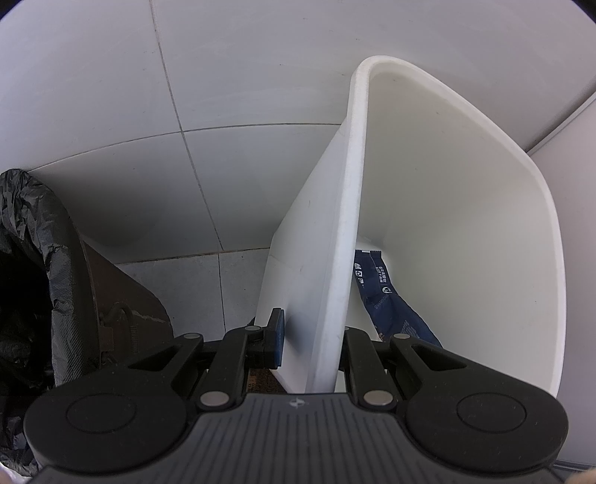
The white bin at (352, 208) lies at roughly 3.7 inches from the camera.
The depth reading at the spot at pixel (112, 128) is 5.7 inches.
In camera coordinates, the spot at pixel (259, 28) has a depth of 4.1 inches.
